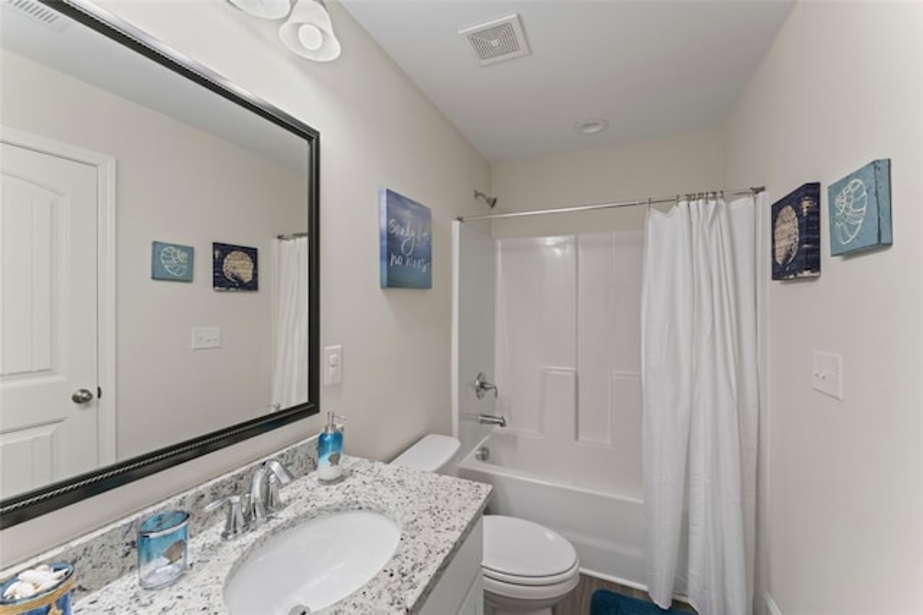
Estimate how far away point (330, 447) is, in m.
1.097
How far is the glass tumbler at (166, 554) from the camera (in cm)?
68.9
